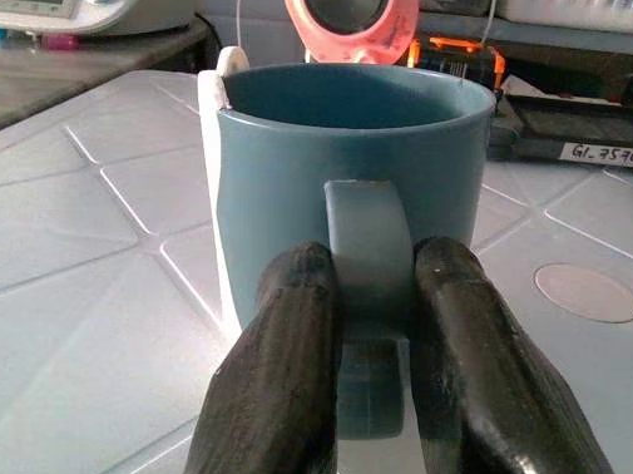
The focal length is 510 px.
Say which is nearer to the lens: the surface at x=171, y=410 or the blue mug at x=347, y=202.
the blue mug at x=347, y=202
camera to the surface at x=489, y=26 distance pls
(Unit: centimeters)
51.4 cm
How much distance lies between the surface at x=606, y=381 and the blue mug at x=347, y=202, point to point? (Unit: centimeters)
14.1 cm
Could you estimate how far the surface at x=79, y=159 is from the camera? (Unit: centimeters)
32.0 cm
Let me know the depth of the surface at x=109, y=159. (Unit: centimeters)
32.3 cm
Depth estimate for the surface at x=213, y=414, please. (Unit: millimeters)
61 mm
